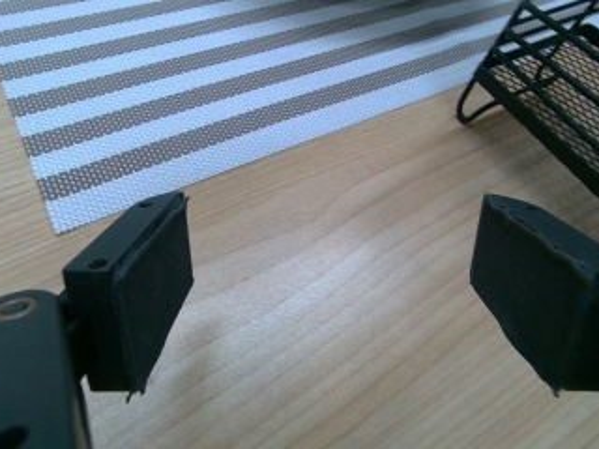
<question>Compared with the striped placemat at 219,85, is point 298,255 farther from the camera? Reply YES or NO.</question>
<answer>NO.</answer>
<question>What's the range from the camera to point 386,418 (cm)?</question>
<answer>About 12.6 cm.</answer>
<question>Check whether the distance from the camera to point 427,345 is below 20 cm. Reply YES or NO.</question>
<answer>YES.</answer>
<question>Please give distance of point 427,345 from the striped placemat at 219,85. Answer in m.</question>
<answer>About 0.142 m.</answer>
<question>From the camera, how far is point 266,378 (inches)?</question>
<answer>About 5.0 in.</answer>
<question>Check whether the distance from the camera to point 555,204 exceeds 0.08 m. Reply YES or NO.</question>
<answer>YES.</answer>
